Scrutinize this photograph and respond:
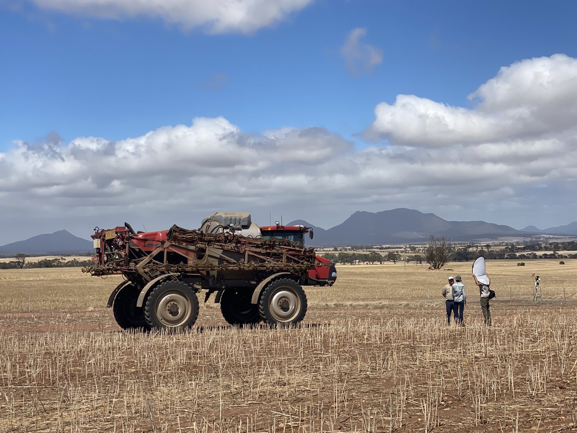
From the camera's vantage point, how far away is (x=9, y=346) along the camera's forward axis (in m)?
14.0

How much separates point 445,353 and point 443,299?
927 inches

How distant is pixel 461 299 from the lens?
690 inches

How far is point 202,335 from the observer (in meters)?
14.6

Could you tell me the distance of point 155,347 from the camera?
1298 cm

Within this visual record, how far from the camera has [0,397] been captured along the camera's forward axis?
9.06 meters

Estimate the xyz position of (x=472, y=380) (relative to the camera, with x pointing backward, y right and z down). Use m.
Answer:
(-9.41, 2.84, 2.53)

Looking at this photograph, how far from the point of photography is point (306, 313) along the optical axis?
24.4m

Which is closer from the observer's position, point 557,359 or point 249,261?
point 557,359

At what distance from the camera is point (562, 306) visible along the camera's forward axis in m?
28.2

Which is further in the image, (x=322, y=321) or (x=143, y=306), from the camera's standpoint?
(x=322, y=321)

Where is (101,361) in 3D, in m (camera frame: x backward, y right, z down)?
(-11.73, -3.60, 2.78)

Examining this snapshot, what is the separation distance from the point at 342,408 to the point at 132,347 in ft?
21.4

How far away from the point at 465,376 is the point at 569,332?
643 cm

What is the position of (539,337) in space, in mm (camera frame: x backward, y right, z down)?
(-14188, 5828, 2811)

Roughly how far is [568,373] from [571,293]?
31990 mm

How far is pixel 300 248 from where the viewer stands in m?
17.8

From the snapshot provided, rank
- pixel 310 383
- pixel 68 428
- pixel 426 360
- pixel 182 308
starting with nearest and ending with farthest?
pixel 68 428
pixel 310 383
pixel 426 360
pixel 182 308

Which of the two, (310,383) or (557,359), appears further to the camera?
(557,359)

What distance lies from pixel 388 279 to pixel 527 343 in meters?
47.6

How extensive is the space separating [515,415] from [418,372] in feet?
9.54

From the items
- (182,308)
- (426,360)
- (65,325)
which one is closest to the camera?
(426,360)

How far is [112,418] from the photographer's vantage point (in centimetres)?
768
